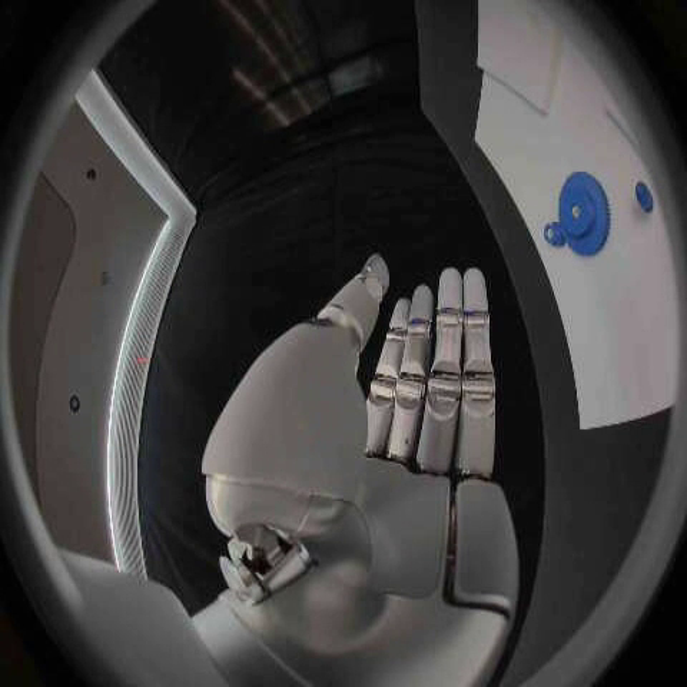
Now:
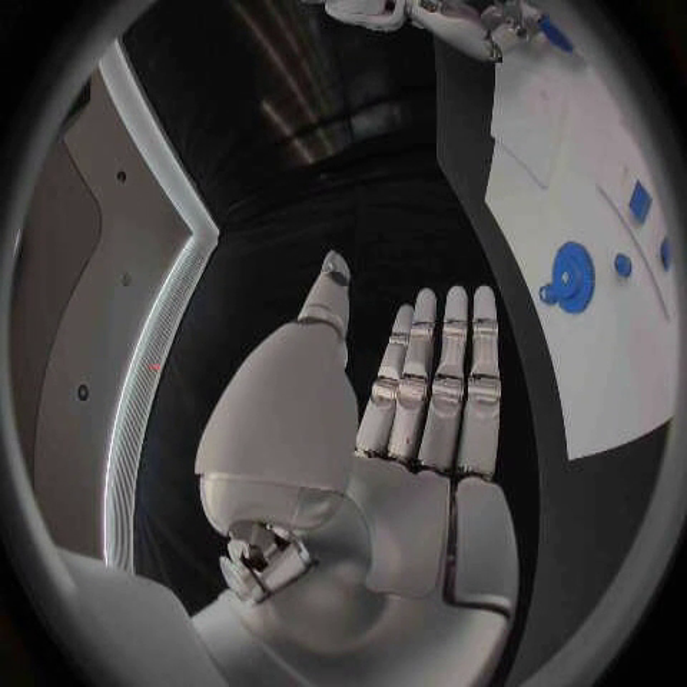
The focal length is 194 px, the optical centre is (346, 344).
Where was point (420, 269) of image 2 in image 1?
[408, 226]
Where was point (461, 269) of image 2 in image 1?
[453, 224]
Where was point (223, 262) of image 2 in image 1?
[202, 242]
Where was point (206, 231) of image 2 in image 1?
[182, 212]
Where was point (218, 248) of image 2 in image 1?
[196, 228]
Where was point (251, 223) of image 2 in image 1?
[228, 197]
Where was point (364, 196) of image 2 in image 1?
[345, 155]
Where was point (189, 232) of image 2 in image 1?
[165, 216]
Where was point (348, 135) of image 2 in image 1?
[326, 92]
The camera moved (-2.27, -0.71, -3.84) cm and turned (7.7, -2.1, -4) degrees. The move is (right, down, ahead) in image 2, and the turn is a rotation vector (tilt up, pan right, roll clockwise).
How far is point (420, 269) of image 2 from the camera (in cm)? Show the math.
Same point in image 1: (408, 226)
Lens distortion: too large to triangulate
Depth by eye ≈ 71.0 cm
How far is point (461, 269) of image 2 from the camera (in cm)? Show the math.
Same point in image 1: (453, 224)
Lens distortion: too large to triangulate
Depth by eye ≈ 65.5 cm
